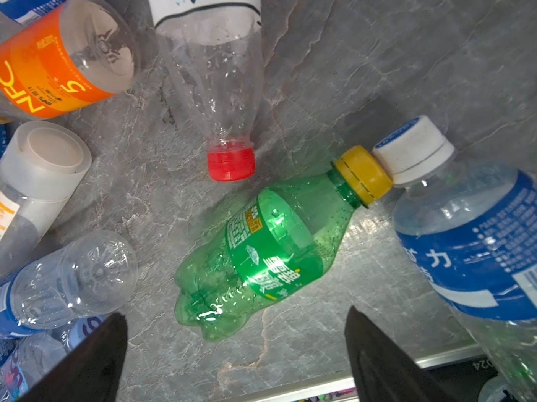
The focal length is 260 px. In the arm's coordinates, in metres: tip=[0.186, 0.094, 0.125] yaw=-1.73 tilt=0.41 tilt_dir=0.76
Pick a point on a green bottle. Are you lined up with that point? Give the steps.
Green bottle: at (271, 251)
Where the gripper would land: (265, 254)
Gap right in the image ≈ 0.004 m
Gap up in the image ≈ 0.003 m
Image right, in the arm's axes = (cos(yaw), sin(yaw)) = (cos(-1.73), sin(-1.73)) = (-0.159, -0.987)
Image up, in the arm's axes = (-sin(yaw), cos(yaw)) = (0.987, -0.159)
Move = gap right * image right + gap up * image up = 0.004 * (-0.159, -0.987) + 0.003 * (0.987, -0.159) = (0.002, -0.004) m
Target = tip + move = (0.186, 0.094) + (0.002, -0.004) = (0.188, 0.090) m
Distance to move = sqrt(0.002^2 + (-0.004)^2) = 0.004 m
Lined up (within 0.02 m)? 0.004 < 0.02, so yes
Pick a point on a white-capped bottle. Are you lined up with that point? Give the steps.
White-capped bottle: at (45, 163)
Where the gripper would land: (265, 254)
Gap right in the image ≈ -0.180 m
Gap up in the image ≈ 0.037 m
Image right, in the arm's axes = (cos(yaw), sin(yaw)) = (cos(-1.73), sin(-1.73)) = (-0.159, -0.987)
Image up, in the arm's axes = (-sin(yaw), cos(yaw)) = (0.987, -0.159)
Move = gap right * image right + gap up * image up = -0.180 * (-0.159, -0.987) + 0.037 * (0.987, -0.159) = (0.065, 0.172) m
Target = tip + move = (0.186, 0.094) + (0.065, 0.172) = (0.251, 0.266) m
Distance to move = sqrt(0.065^2 + 0.172^2) = 0.184 m
Lined up (within 0.02 m)? 0.184 >= 0.02, so no
